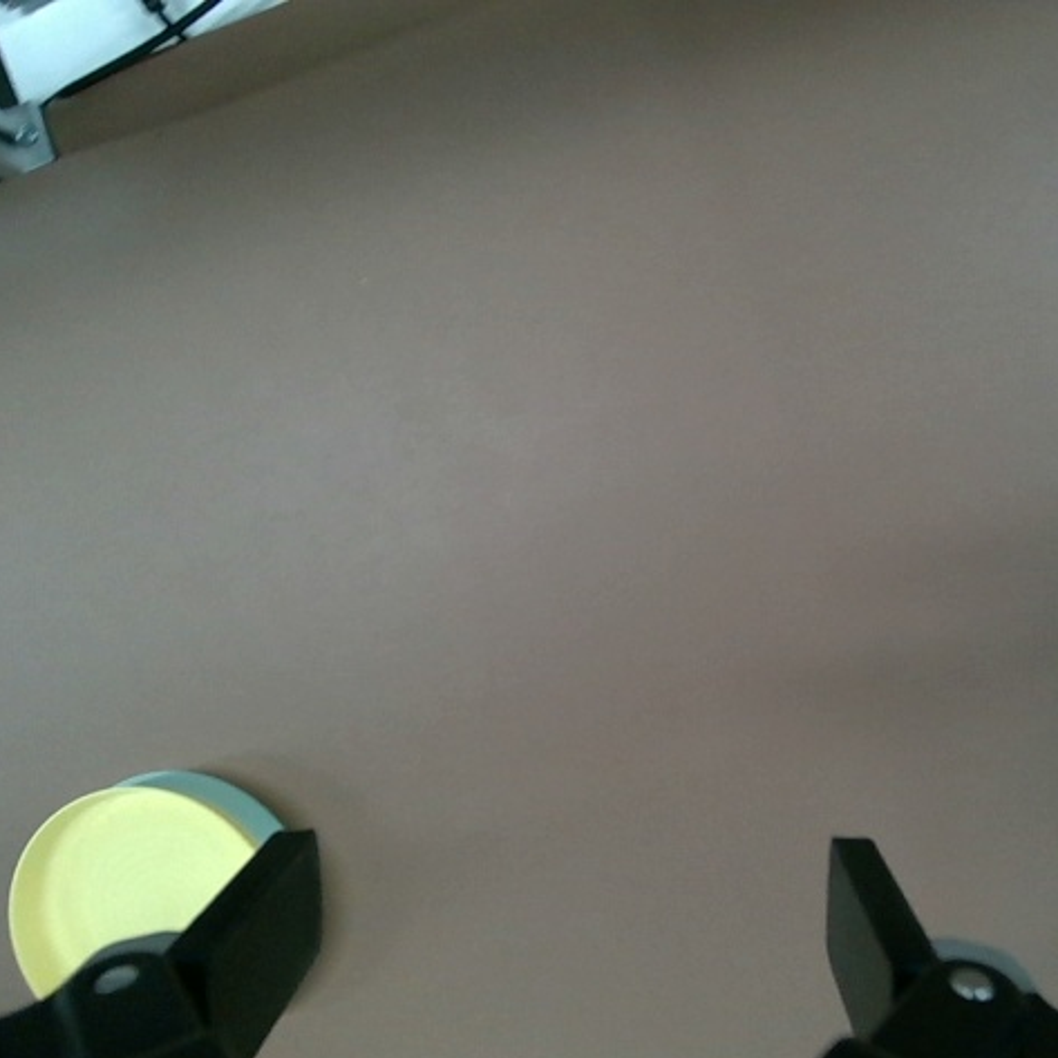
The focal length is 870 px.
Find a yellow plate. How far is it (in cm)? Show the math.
Pixel: (126, 862)
Edge pixels: (85, 796), (150, 931)
Span in pixels = sqrt((150 - 85)**2 + (931 - 796)**2) = 150 px
Physical span ~ 10.3 cm
Depth = focal length * physical span / span in pixels = 870 * 10.3 / 150 = 59.7 cm
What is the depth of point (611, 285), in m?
0.525
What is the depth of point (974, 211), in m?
0.500
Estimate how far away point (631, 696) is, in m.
0.548
